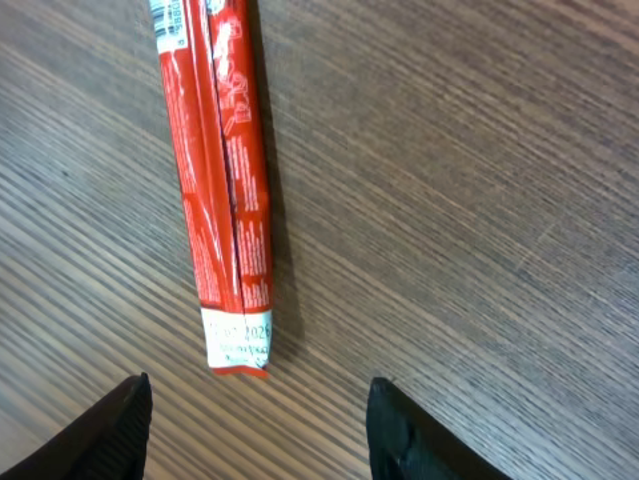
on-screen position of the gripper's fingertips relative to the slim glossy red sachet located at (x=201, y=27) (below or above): below
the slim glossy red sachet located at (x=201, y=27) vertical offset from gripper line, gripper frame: 75mm up
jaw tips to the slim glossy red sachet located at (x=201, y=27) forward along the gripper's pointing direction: 66mm
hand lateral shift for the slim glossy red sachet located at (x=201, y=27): 17mm left
